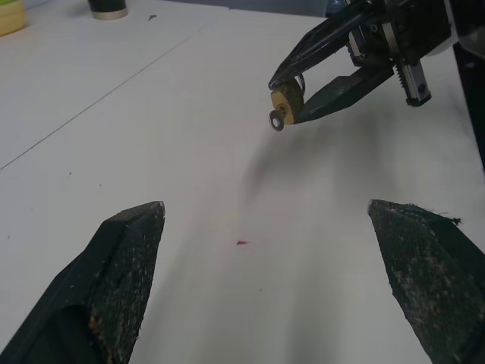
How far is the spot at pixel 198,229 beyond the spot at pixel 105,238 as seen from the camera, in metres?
0.134 m
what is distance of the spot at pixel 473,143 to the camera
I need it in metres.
0.266 m
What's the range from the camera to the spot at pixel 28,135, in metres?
0.276 m
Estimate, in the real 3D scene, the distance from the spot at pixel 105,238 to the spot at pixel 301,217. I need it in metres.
0.160 m
